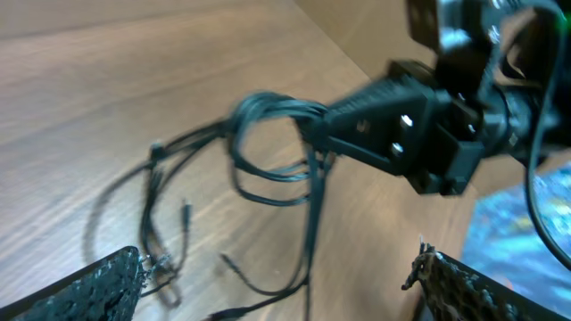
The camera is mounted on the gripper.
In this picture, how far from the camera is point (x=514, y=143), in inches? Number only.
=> 8
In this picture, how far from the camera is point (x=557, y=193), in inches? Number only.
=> 28
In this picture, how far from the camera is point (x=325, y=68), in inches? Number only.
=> 30
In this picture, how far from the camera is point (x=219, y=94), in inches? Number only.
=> 22
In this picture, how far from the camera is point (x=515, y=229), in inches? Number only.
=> 32
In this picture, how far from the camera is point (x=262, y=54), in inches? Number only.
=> 27
